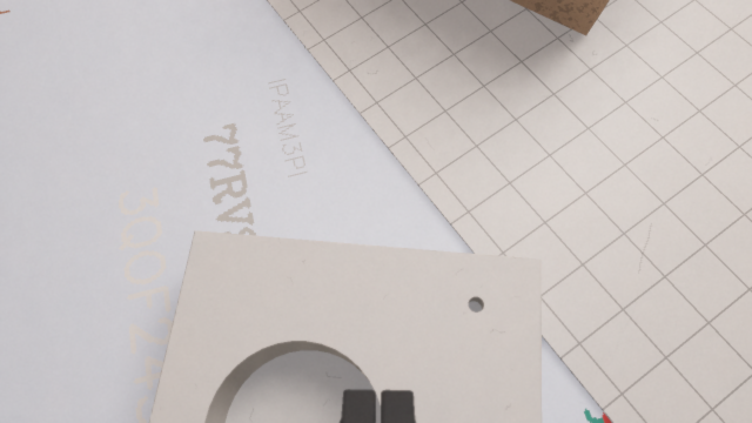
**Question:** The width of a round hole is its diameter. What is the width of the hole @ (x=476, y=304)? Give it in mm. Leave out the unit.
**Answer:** 4

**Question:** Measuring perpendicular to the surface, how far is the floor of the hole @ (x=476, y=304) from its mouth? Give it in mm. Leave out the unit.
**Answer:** 5

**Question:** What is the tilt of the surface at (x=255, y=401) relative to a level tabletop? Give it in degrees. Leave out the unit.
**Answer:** 0

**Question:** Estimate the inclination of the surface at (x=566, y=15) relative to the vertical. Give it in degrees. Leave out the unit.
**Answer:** 0

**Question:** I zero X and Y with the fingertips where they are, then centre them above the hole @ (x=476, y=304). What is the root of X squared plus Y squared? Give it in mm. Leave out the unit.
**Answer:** 34

